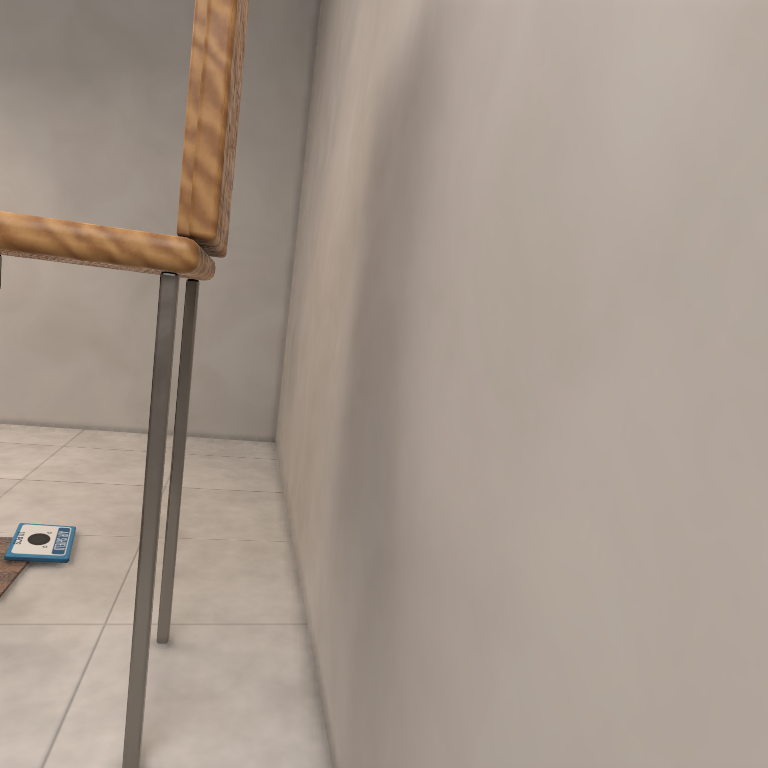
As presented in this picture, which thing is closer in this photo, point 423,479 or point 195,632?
point 423,479

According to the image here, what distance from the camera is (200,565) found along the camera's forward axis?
5.505ft

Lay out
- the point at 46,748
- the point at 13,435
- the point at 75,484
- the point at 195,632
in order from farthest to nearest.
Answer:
1. the point at 13,435
2. the point at 75,484
3. the point at 195,632
4. the point at 46,748

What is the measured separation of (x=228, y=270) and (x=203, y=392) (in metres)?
0.64

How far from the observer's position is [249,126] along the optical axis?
2975mm

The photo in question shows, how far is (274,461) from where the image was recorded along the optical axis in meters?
2.85

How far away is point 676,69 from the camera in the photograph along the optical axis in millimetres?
316

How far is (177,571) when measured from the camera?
5.334 ft

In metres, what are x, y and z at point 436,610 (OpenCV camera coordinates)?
(0.052, 0.223, 0.591)

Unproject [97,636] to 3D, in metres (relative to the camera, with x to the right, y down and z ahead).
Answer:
(-0.615, 0.542, 1.286)

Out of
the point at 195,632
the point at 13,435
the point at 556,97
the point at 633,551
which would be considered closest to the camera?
the point at 633,551

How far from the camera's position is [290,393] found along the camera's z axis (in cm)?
254.5

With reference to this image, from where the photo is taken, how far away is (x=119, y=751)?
98.0cm

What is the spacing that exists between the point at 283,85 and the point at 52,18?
1056 mm

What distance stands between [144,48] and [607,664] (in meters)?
3.29

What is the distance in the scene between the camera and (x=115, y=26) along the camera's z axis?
9.146ft

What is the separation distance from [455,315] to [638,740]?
407 millimetres

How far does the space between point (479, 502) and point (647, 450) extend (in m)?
0.22

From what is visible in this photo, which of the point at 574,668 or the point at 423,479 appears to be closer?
the point at 574,668

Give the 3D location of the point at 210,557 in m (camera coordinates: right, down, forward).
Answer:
(-0.503, 0.503, 1.736)

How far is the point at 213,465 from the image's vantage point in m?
2.66

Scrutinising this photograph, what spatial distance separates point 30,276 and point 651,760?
322.2cm

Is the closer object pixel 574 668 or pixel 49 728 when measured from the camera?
pixel 574 668
